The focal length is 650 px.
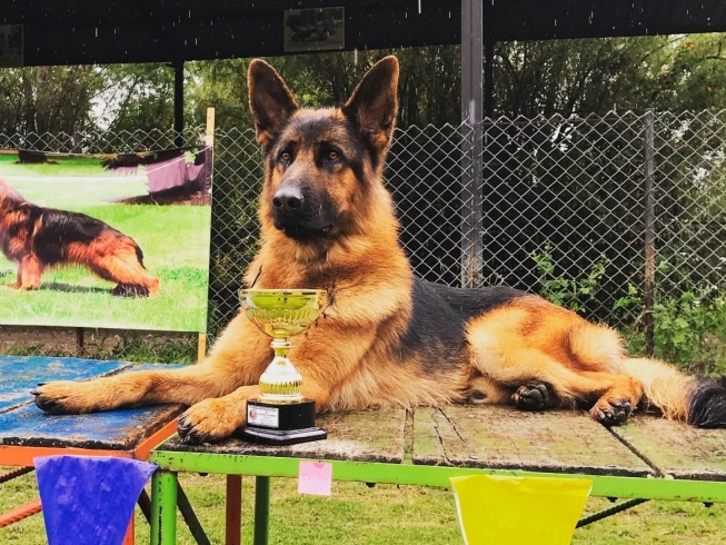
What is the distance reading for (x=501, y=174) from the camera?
593cm

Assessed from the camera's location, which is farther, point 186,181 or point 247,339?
point 186,181

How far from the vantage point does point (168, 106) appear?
1002 centimetres

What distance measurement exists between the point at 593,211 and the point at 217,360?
4239 mm

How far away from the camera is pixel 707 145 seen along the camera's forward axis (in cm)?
585

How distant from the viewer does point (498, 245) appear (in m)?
5.66

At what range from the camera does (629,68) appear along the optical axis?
7711 mm

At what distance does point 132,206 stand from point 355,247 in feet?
10.8

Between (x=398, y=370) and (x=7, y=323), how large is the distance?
408 centimetres

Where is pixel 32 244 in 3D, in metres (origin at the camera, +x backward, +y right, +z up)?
(-5.24, -2.65, 0.23)

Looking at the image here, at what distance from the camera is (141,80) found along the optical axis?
33.6ft

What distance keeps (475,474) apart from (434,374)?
99cm

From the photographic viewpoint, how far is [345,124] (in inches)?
97.0

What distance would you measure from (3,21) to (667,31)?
8.17 meters

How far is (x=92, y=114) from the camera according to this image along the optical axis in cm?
989

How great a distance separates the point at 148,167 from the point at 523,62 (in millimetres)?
4878

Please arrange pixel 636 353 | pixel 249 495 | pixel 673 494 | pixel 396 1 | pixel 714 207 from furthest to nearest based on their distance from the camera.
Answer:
pixel 396 1
pixel 714 207
pixel 636 353
pixel 249 495
pixel 673 494

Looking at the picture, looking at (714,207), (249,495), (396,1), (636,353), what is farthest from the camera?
(396,1)

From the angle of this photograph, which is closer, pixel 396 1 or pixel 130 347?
pixel 130 347

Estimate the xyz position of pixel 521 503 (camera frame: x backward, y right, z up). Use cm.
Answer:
(-148, 36, -53)

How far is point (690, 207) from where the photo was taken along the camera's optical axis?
590 cm

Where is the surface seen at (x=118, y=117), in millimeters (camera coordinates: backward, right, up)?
(-9807, -3677, 2331)
